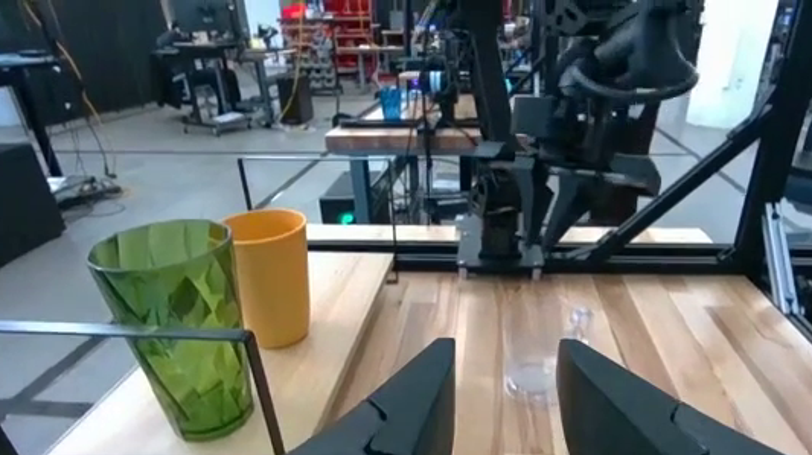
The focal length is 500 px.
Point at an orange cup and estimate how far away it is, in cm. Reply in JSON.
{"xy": [271, 279], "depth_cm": 44.9}
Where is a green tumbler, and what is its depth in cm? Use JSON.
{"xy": [163, 273], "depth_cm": 31.0}
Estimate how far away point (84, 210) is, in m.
3.417
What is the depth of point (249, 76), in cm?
537.7
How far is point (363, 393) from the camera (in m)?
0.505
